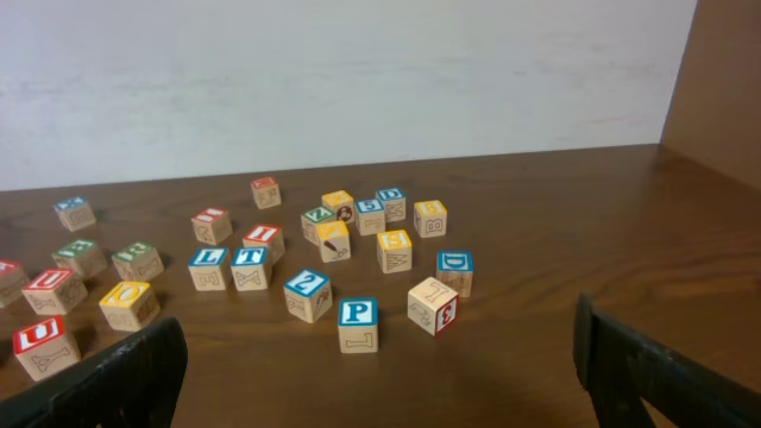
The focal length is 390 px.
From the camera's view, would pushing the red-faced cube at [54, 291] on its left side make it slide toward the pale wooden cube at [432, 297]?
yes
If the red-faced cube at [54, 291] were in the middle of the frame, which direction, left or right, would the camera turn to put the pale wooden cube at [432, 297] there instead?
right
